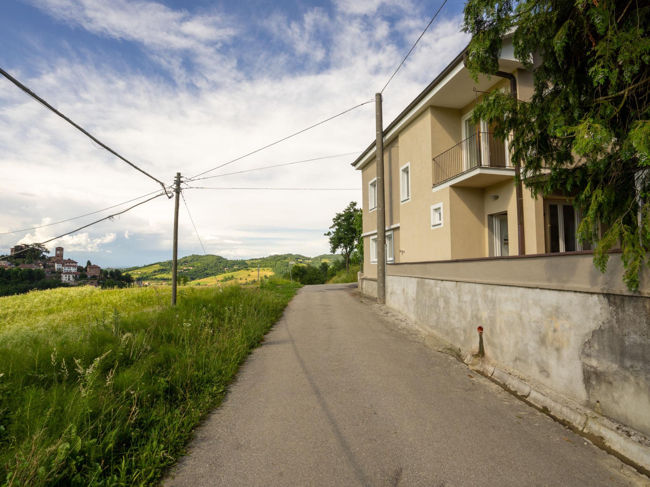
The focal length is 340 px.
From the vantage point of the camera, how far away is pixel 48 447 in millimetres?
2913

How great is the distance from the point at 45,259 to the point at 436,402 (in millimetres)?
28745

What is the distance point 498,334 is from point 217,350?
5111 millimetres

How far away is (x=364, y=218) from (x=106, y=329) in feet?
49.4

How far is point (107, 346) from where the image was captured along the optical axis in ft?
18.1

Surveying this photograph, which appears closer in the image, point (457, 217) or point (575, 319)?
point (575, 319)

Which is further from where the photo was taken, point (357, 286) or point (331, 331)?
point (357, 286)

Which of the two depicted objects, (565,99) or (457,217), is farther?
(457,217)

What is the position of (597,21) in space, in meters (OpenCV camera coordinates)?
(2.81, -2.29, 3.40)

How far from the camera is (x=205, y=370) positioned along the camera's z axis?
5424 millimetres

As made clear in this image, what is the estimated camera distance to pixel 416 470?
2.97 metres

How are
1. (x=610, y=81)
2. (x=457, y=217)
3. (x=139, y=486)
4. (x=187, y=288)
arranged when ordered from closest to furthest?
(x=139, y=486) < (x=610, y=81) < (x=457, y=217) < (x=187, y=288)

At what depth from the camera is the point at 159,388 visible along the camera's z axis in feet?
14.8

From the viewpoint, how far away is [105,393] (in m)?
3.98

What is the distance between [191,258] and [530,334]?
4377 centimetres

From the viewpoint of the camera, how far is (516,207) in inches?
375

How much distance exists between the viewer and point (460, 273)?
7303 millimetres

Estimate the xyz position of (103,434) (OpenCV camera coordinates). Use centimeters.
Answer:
(-215, 186, 330)

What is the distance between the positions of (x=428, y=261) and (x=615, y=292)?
17.8 feet

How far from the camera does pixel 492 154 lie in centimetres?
1005

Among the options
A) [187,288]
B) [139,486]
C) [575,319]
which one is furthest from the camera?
[187,288]

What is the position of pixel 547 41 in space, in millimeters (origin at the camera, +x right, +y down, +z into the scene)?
(2768, -2510, 4109)

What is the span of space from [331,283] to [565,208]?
25710mm
